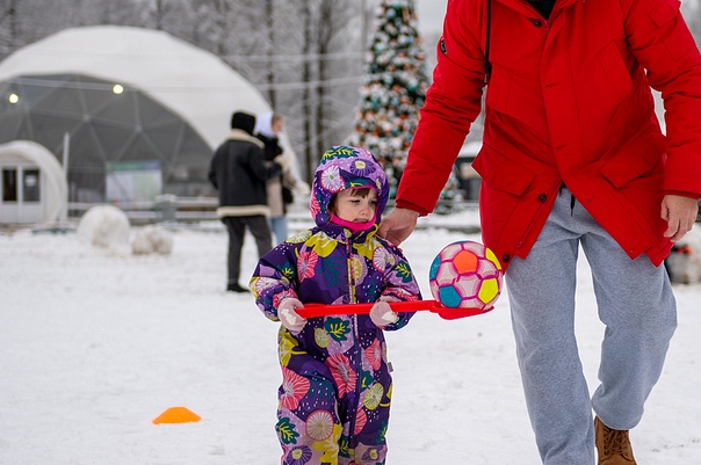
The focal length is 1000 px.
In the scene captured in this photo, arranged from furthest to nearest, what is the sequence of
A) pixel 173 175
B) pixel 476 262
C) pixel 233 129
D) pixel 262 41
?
pixel 262 41 → pixel 173 175 → pixel 233 129 → pixel 476 262

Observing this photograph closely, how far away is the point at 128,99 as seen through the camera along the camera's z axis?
30.6 metres

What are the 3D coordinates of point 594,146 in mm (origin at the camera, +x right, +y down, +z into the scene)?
(725, -255, 2924)

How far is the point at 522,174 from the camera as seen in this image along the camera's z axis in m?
3.02

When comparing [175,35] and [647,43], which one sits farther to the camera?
[175,35]

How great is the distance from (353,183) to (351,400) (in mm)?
647

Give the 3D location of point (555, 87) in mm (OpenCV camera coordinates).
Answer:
(597, -424, 2882)

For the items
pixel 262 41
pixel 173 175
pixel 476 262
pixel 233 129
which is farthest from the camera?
pixel 262 41

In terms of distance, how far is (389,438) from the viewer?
4.20 meters

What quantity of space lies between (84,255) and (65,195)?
13649mm

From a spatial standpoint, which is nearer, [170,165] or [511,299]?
[511,299]

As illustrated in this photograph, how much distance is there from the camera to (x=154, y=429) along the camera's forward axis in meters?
4.42

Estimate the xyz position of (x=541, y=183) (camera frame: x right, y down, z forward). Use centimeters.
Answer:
(57, -15, 298)

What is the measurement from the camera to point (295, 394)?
9.73 ft

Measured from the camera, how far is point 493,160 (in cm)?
308

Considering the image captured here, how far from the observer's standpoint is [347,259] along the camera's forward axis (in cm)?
307

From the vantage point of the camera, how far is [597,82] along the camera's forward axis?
9.46 feet

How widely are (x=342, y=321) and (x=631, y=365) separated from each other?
890 mm

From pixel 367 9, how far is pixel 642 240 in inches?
1544

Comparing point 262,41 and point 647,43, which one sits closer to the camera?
point 647,43

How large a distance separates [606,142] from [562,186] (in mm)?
187

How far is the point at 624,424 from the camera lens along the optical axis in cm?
309

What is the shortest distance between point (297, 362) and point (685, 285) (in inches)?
343
